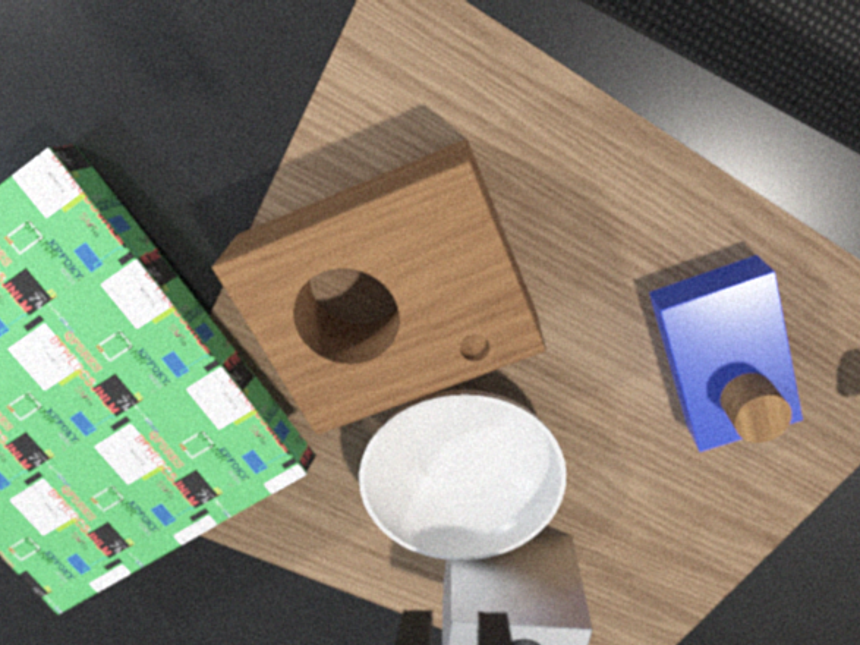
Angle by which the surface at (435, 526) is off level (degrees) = 42
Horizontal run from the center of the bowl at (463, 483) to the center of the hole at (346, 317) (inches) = 4
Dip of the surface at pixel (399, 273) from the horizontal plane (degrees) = 0
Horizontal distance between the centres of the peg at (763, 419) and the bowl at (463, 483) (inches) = 5
